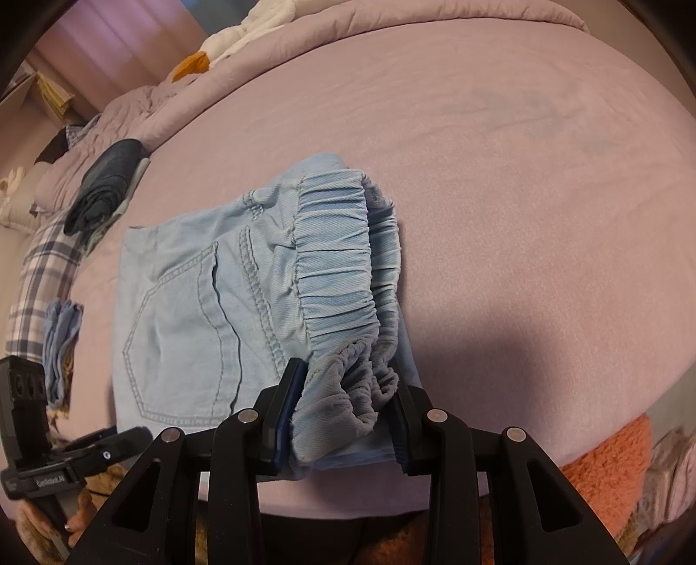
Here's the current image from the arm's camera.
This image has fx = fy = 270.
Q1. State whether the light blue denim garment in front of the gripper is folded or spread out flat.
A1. The light blue denim garment is folded.

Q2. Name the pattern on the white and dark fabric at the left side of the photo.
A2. Plaid (checked)

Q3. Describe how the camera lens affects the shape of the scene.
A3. Wide-angle, fisheye-like distortion

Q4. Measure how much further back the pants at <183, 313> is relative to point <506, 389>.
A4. Depth difference is 0.049 m.

